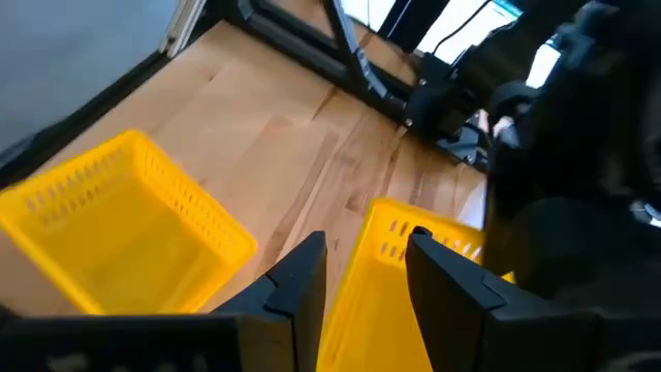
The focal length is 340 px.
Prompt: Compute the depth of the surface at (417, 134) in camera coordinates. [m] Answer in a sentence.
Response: Relative to the camera, the surface at (417, 134) sits at a depth of 0.502 meters.

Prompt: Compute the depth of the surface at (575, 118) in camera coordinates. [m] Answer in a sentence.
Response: Relative to the camera, the surface at (575, 118) sits at a depth of 0.168 meters.

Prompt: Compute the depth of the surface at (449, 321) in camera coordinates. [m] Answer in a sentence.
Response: Relative to the camera, the surface at (449, 321) sits at a depth of 0.074 meters.

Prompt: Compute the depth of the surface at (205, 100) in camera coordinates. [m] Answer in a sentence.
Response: Relative to the camera, the surface at (205, 100) sits at a depth of 0.399 meters.

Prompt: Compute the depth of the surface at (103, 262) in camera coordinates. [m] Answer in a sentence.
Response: Relative to the camera, the surface at (103, 262) sits at a depth of 0.277 meters.

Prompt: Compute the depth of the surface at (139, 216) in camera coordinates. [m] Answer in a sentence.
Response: Relative to the camera, the surface at (139, 216) sits at a depth of 0.306 meters.

